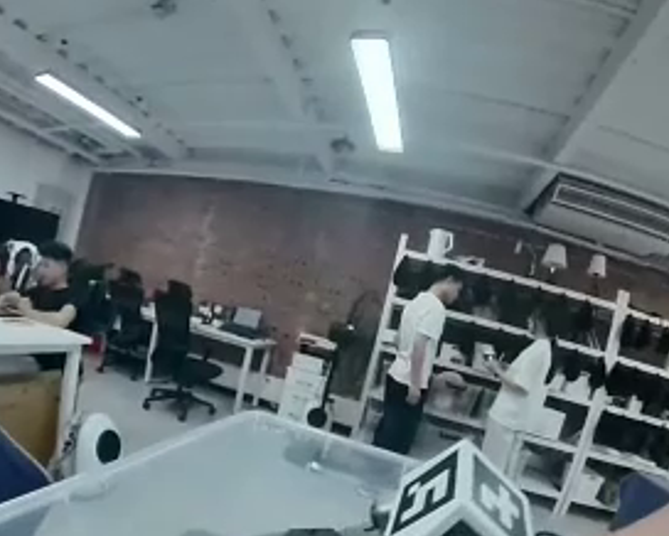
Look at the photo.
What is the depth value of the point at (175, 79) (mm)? 3059
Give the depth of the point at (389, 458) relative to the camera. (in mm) 533
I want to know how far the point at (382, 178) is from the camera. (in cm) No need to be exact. 395
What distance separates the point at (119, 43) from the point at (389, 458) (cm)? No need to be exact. 342
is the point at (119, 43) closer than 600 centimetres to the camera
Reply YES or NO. YES.
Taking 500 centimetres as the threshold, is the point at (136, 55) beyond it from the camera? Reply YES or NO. NO.
